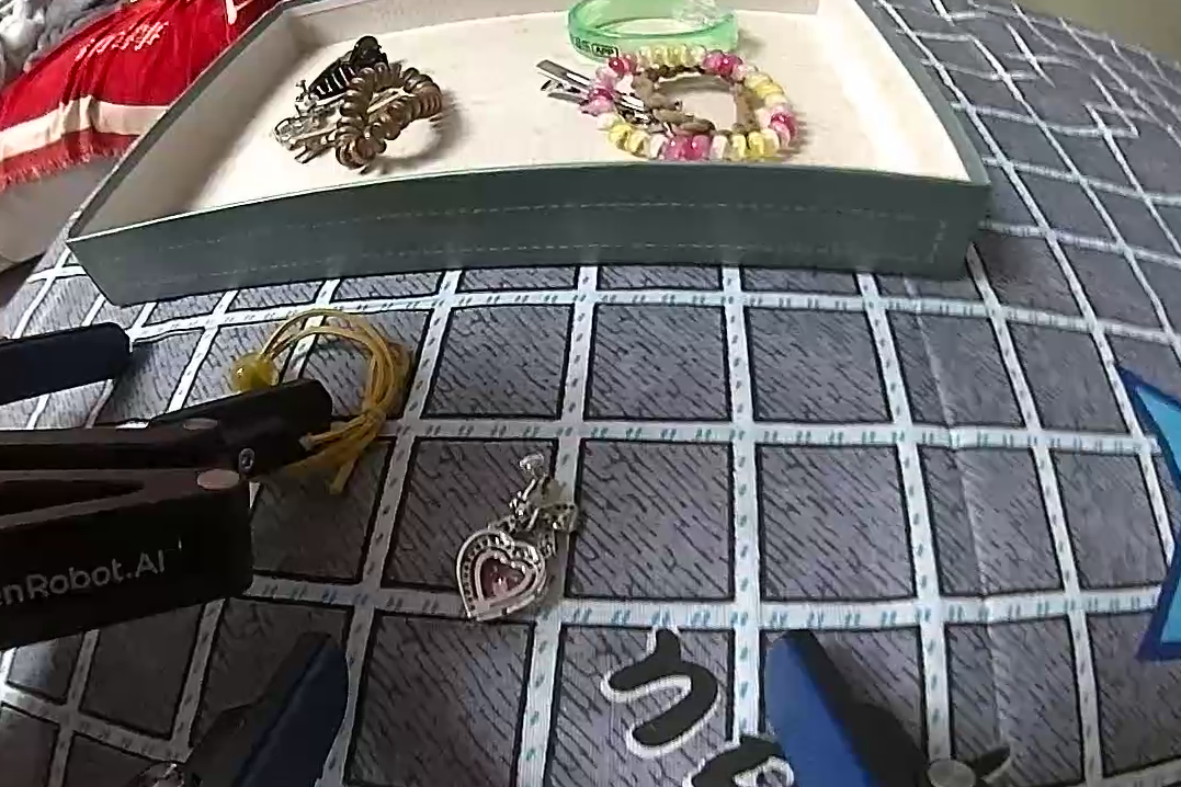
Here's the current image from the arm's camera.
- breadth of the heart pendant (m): 0.018
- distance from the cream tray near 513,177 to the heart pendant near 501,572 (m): 0.096
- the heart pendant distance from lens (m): 0.136
